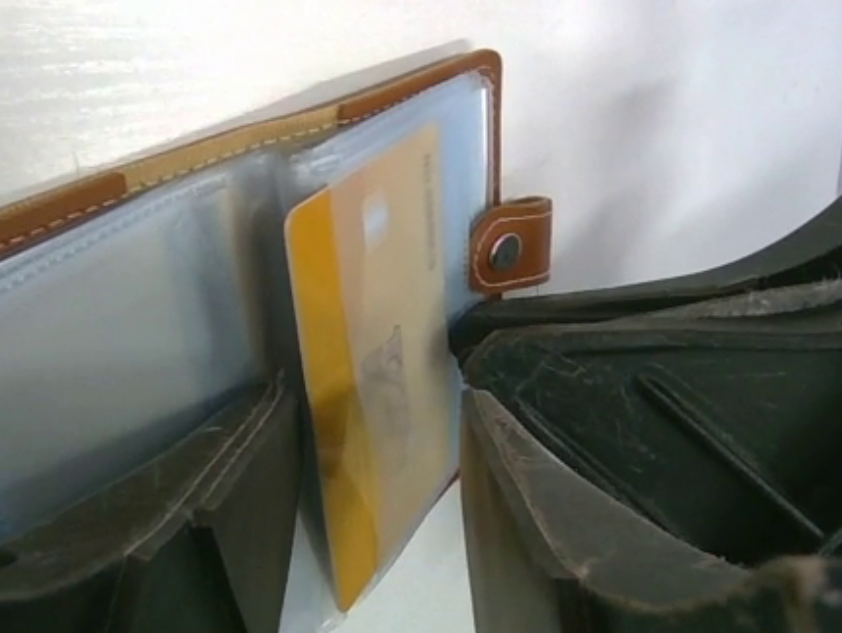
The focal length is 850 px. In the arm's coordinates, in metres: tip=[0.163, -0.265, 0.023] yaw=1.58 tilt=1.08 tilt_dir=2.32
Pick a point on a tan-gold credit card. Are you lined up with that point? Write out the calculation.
Tan-gold credit card: pixel (361, 234)
Spot straight below the gripper: (332, 390)
Error right in the picture ≈ 0.008 m
Error up in the picture ≈ 0.027 m
Picture right, in the arm's axes = (cos(yaw), sin(yaw)) = (cos(1.58), sin(1.58)) = (-0.009, 1.000)
Picture up, in the arm's axes = (-sin(yaw), cos(yaw)) = (-1.000, -0.009)
Move = error right × picture right + error up × picture up = 0.008 × (-0.009, 1.000) + 0.027 × (-1.000, -0.009) = (-0.027, 0.008) m
Target = tip + move = (0.163, -0.265) + (-0.027, 0.008) = (0.136, -0.257) m
Length of the move = √((-0.027)² + 0.008²) = 0.028 m
Lined up (within 0.02 m)? 0.028 ≥ 0.02, so no
